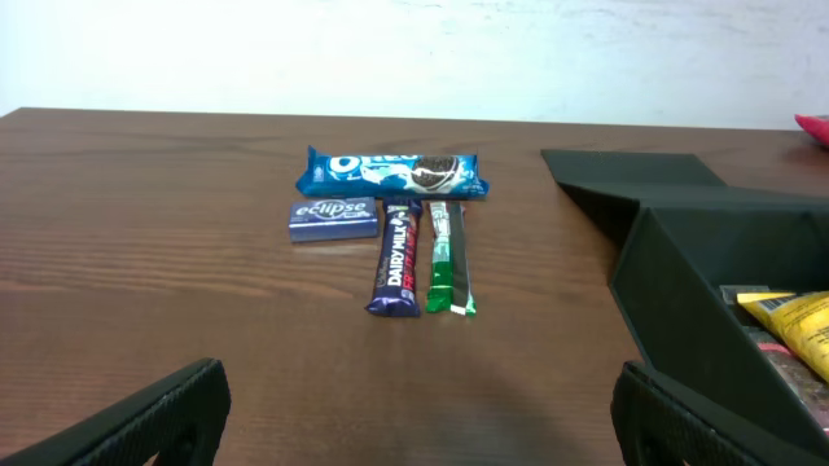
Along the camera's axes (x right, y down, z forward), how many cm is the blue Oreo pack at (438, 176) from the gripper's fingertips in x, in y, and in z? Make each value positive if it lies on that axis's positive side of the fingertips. 2.1, -8.9, 31.3
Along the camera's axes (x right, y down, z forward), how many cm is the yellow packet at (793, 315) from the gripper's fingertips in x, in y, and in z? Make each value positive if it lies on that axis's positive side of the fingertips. 26.8, 2.4, 20.1
